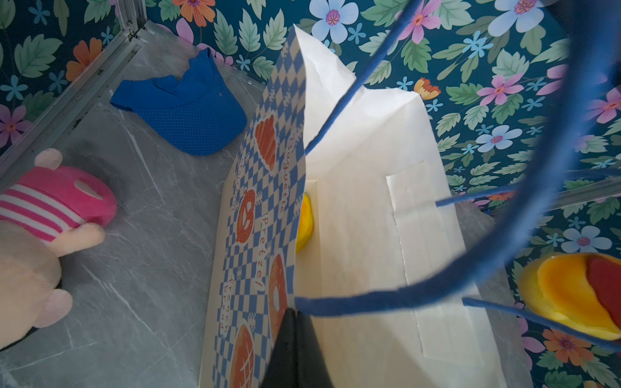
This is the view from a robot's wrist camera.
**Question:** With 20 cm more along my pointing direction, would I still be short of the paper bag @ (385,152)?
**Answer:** No.

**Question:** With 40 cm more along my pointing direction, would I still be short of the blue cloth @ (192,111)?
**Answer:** No.

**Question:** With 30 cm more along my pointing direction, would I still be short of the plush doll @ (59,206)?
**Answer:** No.

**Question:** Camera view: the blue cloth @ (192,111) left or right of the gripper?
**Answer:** Left.

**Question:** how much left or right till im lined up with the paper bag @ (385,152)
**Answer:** Right 0.092 m.

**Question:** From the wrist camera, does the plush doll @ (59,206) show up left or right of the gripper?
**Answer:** Left.

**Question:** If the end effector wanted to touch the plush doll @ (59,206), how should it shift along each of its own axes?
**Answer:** Left 0.253 m, then down 0.025 m, then forward 0.141 m.

